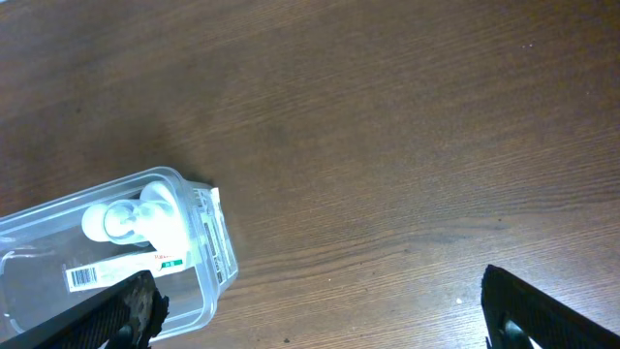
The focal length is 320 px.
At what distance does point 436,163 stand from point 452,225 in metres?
0.07

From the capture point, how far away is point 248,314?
1.117 ft

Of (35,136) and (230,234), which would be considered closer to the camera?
(230,234)

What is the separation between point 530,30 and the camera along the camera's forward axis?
1.057 feet

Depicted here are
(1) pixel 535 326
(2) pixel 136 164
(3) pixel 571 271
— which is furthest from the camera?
(2) pixel 136 164

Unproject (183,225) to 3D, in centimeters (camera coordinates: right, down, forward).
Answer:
(-10.1, 4.2, 25.6)

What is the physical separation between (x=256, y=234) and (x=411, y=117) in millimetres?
208

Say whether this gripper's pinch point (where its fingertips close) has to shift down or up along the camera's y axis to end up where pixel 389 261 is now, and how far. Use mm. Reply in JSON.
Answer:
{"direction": "down", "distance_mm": 56}

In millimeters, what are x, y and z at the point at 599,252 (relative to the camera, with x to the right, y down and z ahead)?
(284, 77, 303)

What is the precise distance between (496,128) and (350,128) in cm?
14.9

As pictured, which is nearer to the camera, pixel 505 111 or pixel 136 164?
pixel 505 111

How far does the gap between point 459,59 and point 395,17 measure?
3.21 inches

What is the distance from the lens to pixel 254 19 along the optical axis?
35.8 cm

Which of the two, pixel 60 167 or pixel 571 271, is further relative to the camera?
pixel 60 167

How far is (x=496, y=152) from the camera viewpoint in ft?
1.05

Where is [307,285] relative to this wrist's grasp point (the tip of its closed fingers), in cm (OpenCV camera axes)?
(0.1, 8.5, 24.0)

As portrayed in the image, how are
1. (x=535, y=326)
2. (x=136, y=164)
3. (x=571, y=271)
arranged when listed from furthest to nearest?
1. (x=136, y=164)
2. (x=571, y=271)
3. (x=535, y=326)

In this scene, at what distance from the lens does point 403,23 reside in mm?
338

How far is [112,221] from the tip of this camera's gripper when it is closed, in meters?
0.21

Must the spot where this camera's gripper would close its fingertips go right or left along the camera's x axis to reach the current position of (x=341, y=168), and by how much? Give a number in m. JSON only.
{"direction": "right", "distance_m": 0.037}

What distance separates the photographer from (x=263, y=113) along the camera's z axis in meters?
0.35

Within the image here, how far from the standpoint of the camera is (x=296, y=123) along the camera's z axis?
1.132 ft

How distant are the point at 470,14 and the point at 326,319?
357 mm

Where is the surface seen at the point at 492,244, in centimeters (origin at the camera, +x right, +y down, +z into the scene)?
(18.7, 7.2, 31.5)

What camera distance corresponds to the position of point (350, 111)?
1.112 feet

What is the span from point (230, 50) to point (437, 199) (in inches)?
11.03

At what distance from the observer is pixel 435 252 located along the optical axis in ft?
1.05
